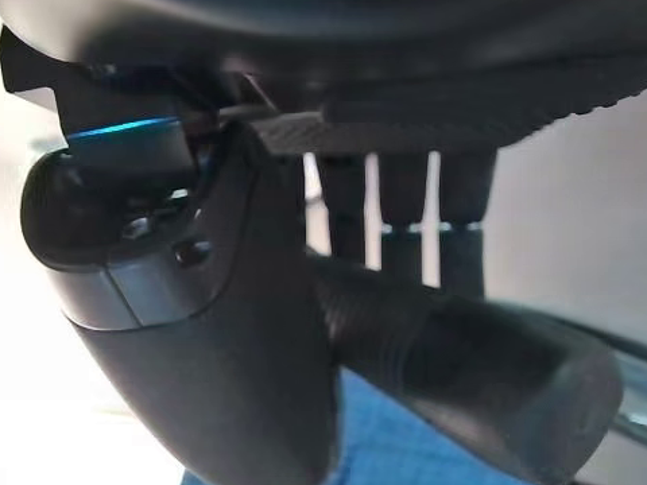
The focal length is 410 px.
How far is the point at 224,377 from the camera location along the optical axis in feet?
0.218

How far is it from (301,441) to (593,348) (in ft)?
0.196

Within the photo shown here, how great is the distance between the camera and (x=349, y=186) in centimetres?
14.2

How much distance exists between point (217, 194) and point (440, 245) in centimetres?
9.3

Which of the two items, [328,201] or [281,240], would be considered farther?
[328,201]

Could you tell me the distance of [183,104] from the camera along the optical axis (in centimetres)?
6.1

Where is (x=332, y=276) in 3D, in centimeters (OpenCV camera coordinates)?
(0.3, 0.9, 11.0)

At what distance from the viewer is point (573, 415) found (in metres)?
0.070

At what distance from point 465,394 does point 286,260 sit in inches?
1.62

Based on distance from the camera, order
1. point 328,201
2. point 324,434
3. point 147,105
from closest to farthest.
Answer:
1. point 147,105
2. point 324,434
3. point 328,201

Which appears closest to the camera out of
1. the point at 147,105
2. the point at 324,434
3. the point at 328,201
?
the point at 147,105

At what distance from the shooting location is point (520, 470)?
0.221 feet

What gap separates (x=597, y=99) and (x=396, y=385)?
0.063 m

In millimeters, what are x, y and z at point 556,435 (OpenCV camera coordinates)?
(42, 35, 68)

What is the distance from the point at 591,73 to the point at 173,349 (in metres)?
0.071

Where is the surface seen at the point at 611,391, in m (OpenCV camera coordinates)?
(0.057, 0.030, 0.075)

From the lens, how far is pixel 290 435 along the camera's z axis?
0.251 feet

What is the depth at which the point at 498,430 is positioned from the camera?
6.7cm

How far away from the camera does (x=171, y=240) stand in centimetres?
5.5

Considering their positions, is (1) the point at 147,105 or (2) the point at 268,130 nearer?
(1) the point at 147,105

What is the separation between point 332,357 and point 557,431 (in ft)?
0.155

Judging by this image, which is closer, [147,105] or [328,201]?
[147,105]

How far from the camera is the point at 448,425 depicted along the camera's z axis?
2.94 inches
